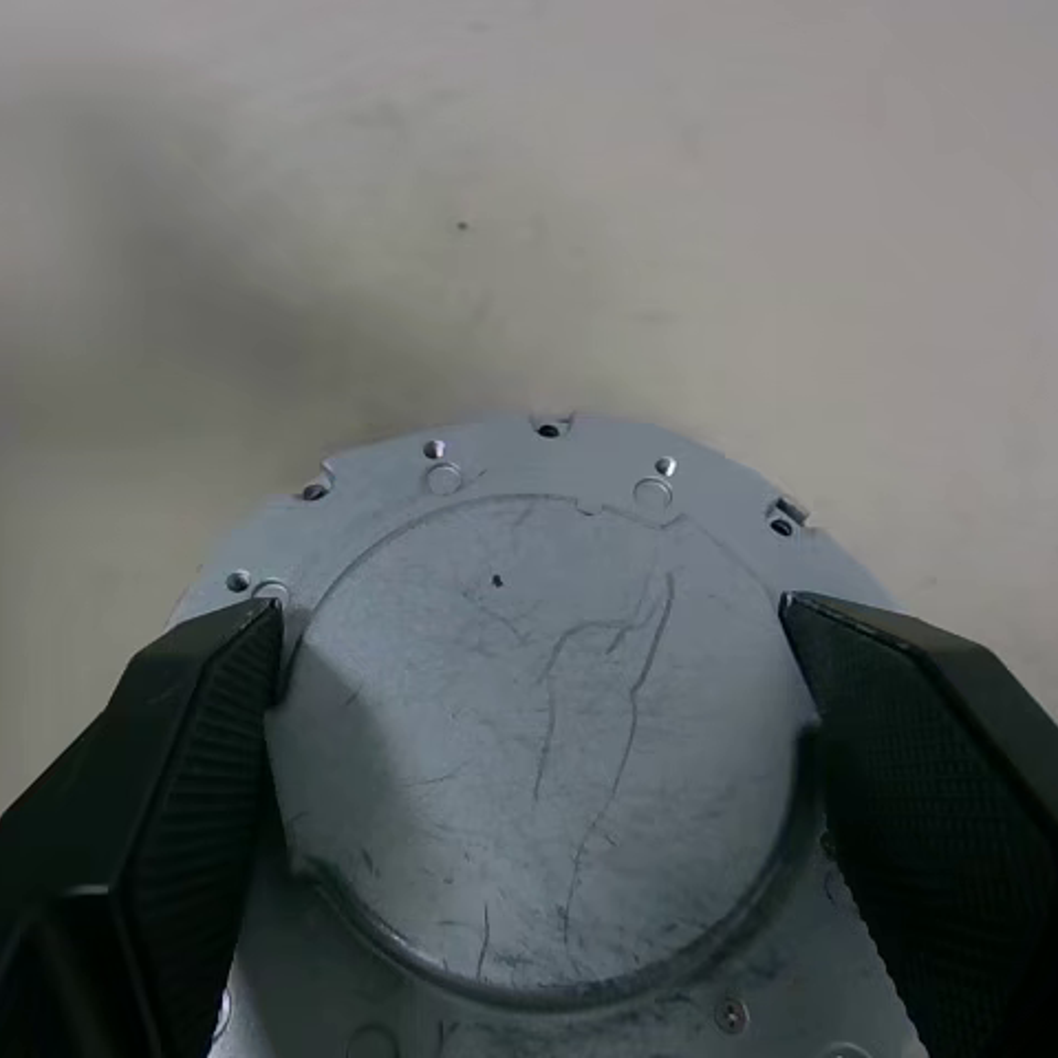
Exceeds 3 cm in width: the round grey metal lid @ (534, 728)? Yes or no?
yes

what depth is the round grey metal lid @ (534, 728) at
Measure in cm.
9.1 cm

